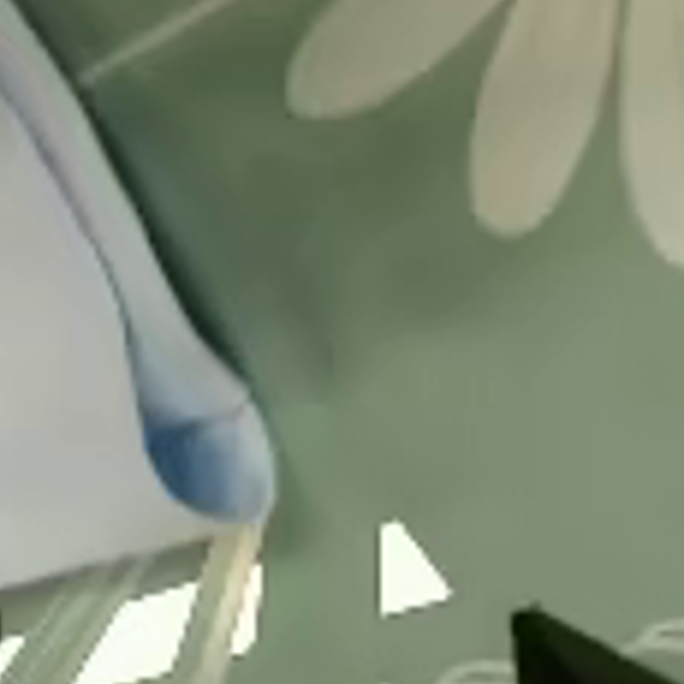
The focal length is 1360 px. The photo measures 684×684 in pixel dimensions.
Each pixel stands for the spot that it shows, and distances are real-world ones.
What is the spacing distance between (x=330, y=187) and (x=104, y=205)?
0.036m

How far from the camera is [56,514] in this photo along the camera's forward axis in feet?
0.819

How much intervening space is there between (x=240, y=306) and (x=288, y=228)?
0.017m

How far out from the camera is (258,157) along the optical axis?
0.645 ft

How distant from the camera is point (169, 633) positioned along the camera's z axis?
0.259 m

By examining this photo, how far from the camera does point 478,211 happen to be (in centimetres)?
19.1

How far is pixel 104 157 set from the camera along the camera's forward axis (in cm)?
20.3

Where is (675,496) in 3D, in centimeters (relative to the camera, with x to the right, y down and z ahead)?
(5.0, 2.3, 20.9)

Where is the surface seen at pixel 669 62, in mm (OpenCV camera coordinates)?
(40, -34, 173)

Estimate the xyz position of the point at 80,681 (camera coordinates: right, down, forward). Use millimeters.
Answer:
(-54, 70, 276)

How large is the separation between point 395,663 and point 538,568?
0.122 feet

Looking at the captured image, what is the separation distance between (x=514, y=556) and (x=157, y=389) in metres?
0.064

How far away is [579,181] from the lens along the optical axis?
185 mm

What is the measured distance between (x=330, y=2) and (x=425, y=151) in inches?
0.94

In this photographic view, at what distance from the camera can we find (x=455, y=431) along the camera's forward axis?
213 millimetres

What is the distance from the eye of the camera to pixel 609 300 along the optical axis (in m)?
0.193

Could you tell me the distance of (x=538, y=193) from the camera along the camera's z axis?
187 millimetres

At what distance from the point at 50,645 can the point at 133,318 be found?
0.091m
